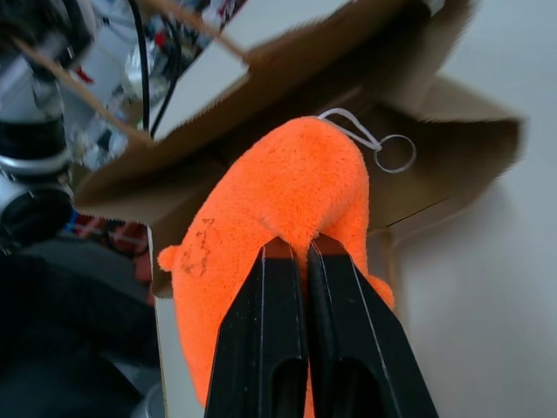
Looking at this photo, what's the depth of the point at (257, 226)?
~103 millimeters
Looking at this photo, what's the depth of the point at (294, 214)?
~97 millimeters
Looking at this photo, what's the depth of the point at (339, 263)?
~77 millimeters
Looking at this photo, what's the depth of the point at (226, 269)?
~110 millimeters
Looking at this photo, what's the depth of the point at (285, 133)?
~116 millimeters
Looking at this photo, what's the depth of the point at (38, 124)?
~274 millimeters
